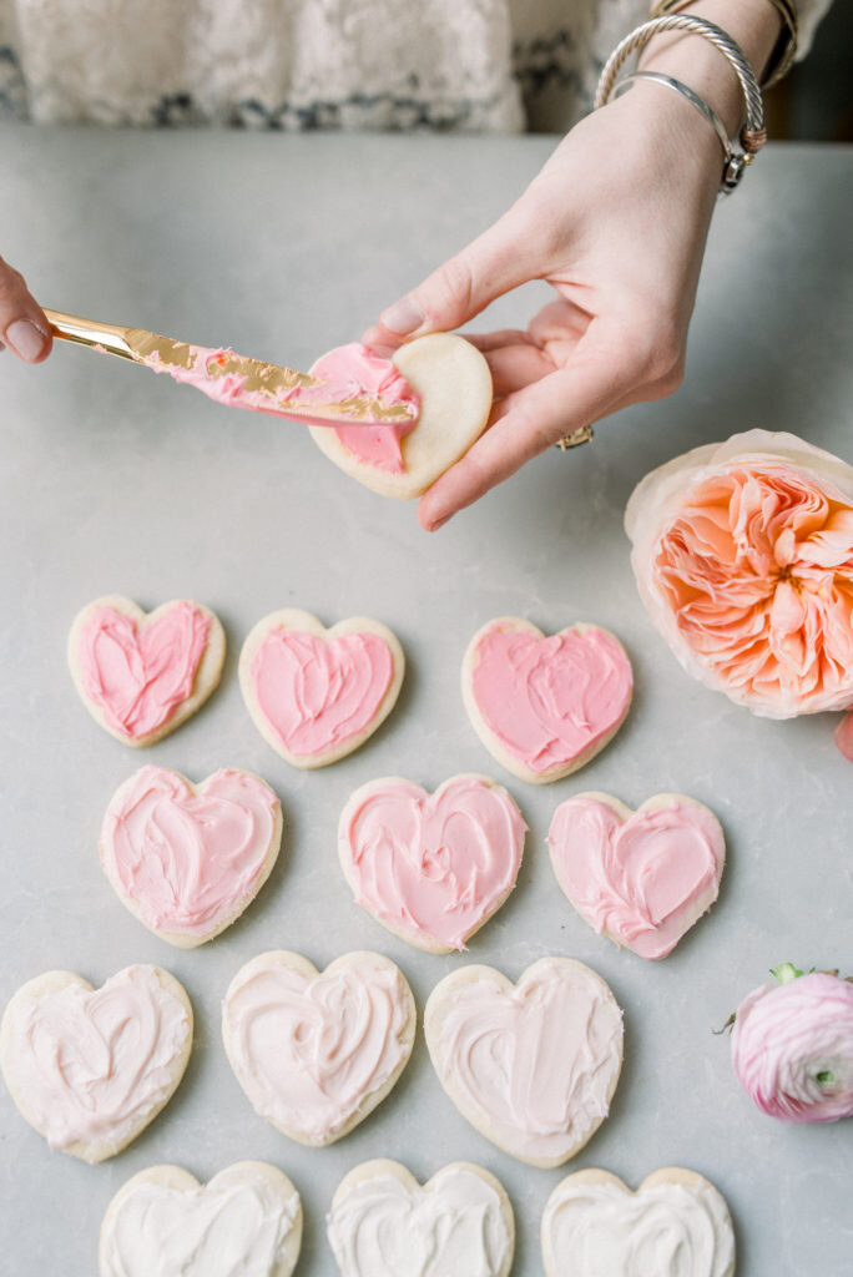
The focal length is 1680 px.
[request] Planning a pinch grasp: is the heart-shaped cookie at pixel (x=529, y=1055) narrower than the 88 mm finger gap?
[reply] yes
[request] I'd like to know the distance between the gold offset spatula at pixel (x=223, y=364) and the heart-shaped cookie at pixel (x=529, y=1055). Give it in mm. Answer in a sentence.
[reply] The gold offset spatula at pixel (x=223, y=364) and the heart-shaped cookie at pixel (x=529, y=1055) sit about 244 mm from each other.
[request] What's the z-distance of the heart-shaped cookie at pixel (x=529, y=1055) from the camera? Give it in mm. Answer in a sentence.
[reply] Along the camera's viewing axis, the heart-shaped cookie at pixel (x=529, y=1055) is 553 mm out.
